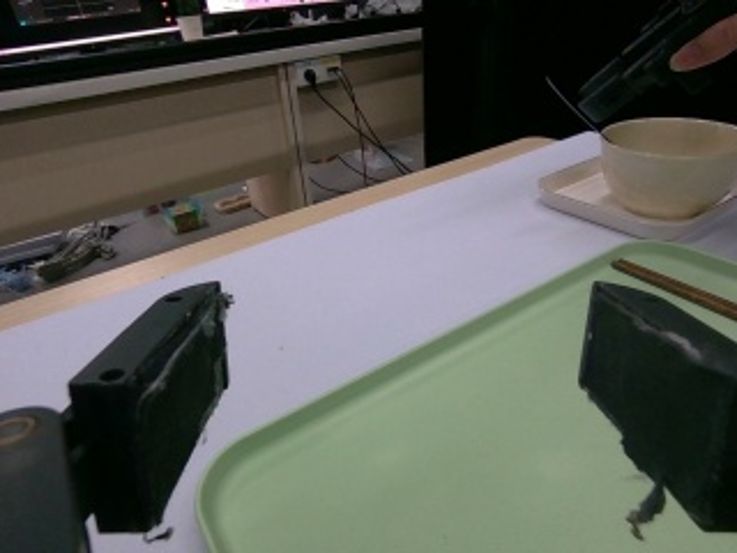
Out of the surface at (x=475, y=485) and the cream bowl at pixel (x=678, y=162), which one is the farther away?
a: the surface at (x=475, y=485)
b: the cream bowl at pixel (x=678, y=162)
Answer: b
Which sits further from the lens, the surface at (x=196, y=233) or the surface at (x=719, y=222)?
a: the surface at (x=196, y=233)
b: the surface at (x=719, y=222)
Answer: a
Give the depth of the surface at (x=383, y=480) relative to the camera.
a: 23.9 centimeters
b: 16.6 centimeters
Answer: a
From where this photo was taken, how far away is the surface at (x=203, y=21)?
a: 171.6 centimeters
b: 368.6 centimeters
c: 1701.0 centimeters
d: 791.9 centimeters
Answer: a
